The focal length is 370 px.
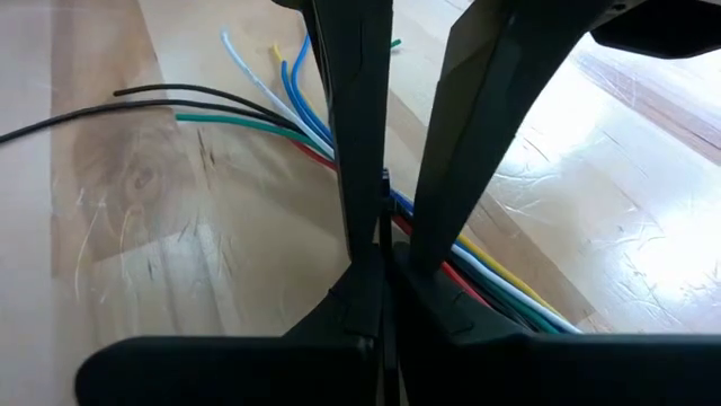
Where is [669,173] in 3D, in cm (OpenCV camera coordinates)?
(11.9, -1.2, 13.9)

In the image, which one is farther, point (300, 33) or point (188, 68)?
point (300, 33)

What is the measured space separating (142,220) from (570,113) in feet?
0.568

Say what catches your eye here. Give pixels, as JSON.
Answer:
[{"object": "wires", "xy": [483, 272]}]

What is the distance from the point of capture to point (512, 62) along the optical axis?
0.065 metres

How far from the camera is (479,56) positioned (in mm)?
68

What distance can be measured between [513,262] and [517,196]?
0.028m

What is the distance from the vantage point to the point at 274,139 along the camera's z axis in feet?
0.465

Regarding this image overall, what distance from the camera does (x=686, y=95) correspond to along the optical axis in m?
0.170

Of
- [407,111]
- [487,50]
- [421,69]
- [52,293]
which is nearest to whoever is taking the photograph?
[487,50]

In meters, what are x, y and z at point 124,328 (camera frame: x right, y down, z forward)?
(-0.062, 0.033, 0.096)

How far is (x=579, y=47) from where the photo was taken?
0.193 metres

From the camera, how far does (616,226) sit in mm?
122

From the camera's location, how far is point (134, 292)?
0.102 m

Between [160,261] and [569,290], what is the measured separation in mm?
122

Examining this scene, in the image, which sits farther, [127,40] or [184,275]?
[127,40]

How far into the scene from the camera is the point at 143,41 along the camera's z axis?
0.181 meters

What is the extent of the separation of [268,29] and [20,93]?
0.112 metres
